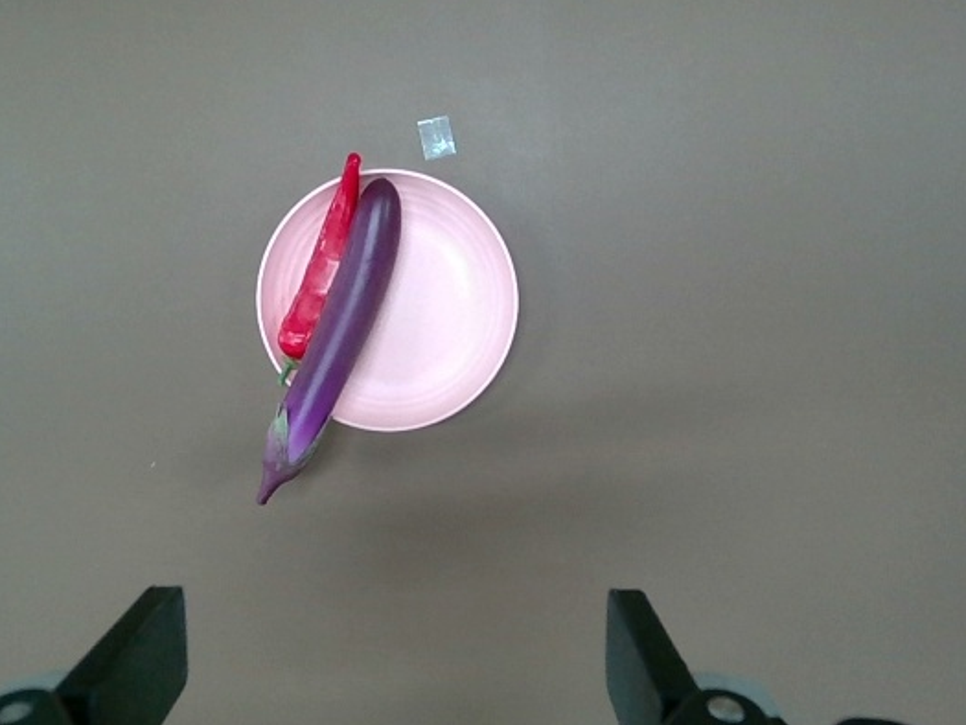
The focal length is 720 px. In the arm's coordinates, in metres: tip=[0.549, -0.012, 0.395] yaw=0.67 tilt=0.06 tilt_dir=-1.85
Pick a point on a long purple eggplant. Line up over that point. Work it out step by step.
Long purple eggplant: at (370, 253)
Where the gripper would land: (456, 352)
Gap right in the picture ≈ -0.059 m
Gap up in the picture ≈ 0.077 m
Picture right, in the arm's axes = (cos(yaw), sin(yaw)) = (cos(0.67), sin(0.67)) = (0.784, 0.621)
Picture up, in the arm's axes = (-sin(yaw), cos(yaw)) = (-0.621, 0.784)
Move = gap right * picture right + gap up * picture up = -0.059 * (0.784, 0.621) + 0.077 * (-0.621, 0.784) = (-0.094, 0.024) m
New position = tip + move = (0.549, -0.012) + (-0.094, 0.024) = (0.455, 0.012) m
Length of the move = sqrt((-0.094)^2 + 0.024^2) = 0.097 m
Lined up before the move (within 0.02 m)? 0.097 >= 0.02, so no
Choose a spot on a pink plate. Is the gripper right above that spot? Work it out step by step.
Pink plate: at (435, 350)
Where the gripper would land: (456, 352)
Gap right in the picture ≈ -0.017 m
Gap up in the picture ≈ 0.002 m
Picture right, in the arm's axes = (cos(yaw), sin(yaw)) = (cos(0.67), sin(0.67)) = (0.784, 0.621)
Picture up, in the arm's axes = (-sin(yaw), cos(yaw)) = (-0.621, 0.784)
Move = gap right * picture right + gap up * picture up = -0.017 * (0.784, 0.621) + 0.002 * (-0.621, 0.784) = (-0.015, -0.009) m
New position = tip + move = (0.549, -0.012) + (-0.015, -0.009) = (0.534, -0.021) m
Length of the move = sqrt((-0.015)^2 + (-0.009)^2) = 0.017 m
Lined up (within 0.02 m)? 0.017 < 0.02, so yes
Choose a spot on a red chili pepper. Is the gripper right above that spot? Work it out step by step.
Red chili pepper: at (297, 328)
Where the gripper would land: (456, 352)
Gap right in the picture ≈ -0.119 m
Gap up in the picture ≈ 0.023 m
Picture right, in the arm's axes = (cos(yaw), sin(yaw)) = (cos(0.67), sin(0.67)) = (0.784, 0.621)
Picture up, in the arm's axes = (-sin(yaw), cos(yaw)) = (-0.621, 0.784)
Move = gap right * picture right + gap up * picture up = -0.119 * (0.784, 0.621) + 0.023 * (-0.621, 0.784) = (-0.108, -0.056) m
New position = tip + move = (0.549, -0.012) + (-0.108, -0.056) = (0.441, -0.068) m
Length of the move = sqrt((-0.108)^2 + (-0.056)^2) = 0.122 m
Lined up (within 0.02 m)? 0.122 >= 0.02, so no
